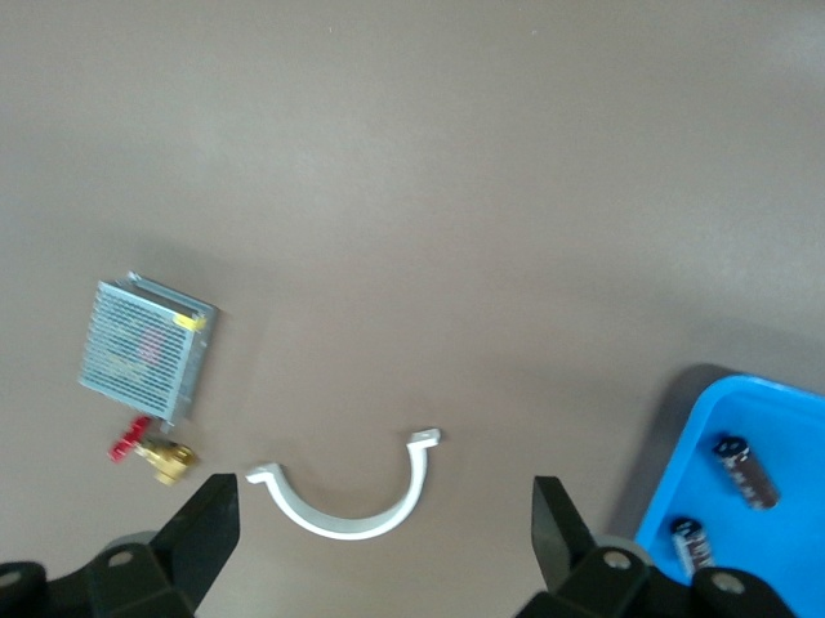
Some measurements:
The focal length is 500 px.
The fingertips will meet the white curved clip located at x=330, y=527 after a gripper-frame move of 7.9 cm left, 18.7 cm down and 33.2 cm forward.
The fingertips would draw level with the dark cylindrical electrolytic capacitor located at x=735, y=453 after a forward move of 26.2 cm.
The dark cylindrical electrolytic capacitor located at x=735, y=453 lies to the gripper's right.
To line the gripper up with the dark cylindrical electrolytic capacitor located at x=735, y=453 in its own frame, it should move 28.8 cm right and 8.3 cm down.
